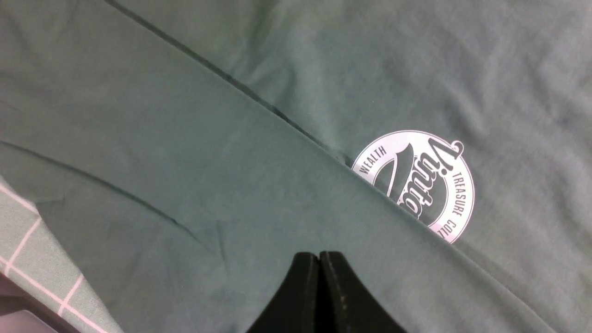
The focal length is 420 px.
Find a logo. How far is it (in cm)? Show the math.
Position in the image: (410, 163)
Opposite edges: (380, 137), (472, 206)
Size in pixels = √((472 − 380)² + (206 − 137)²) = 115 px
Actual size ≈ 7.4 cm
Distance from the camera = focal length × actual size / size in pixels = 420 × 7.4 / 115 = 27.0 cm
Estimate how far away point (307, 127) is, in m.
0.28
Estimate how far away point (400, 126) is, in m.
0.28
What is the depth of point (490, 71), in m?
0.28
